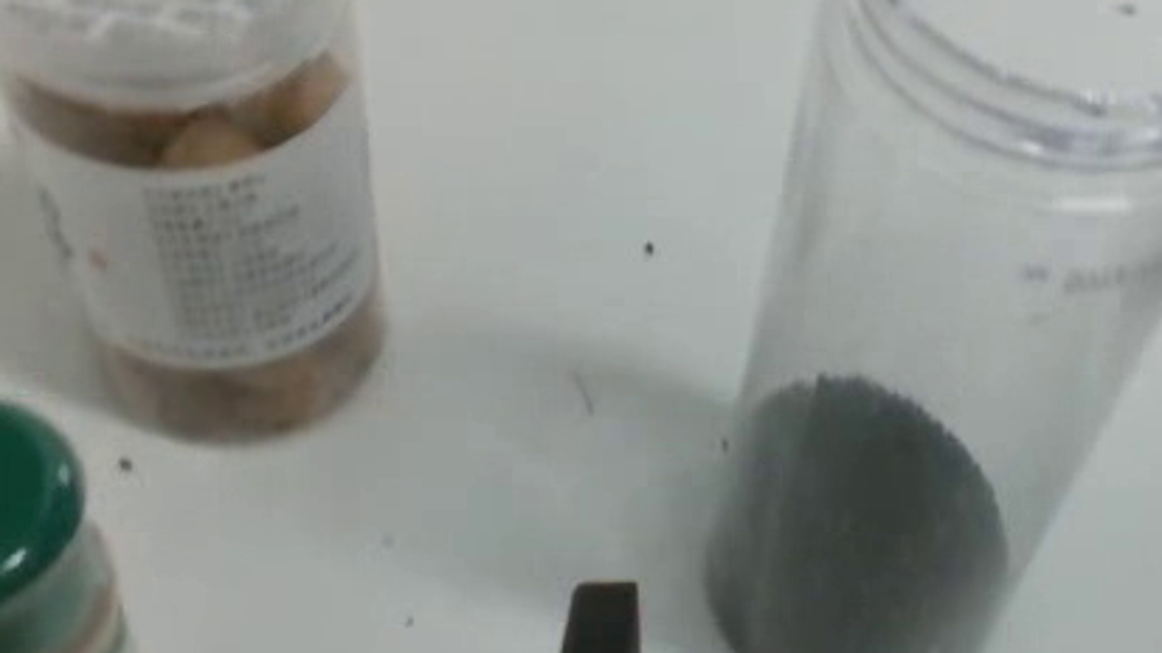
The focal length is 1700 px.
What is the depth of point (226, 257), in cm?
31.9
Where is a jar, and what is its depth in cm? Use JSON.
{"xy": [1005, 249], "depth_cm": 23.0}
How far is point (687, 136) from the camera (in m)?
0.43
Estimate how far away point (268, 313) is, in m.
0.34
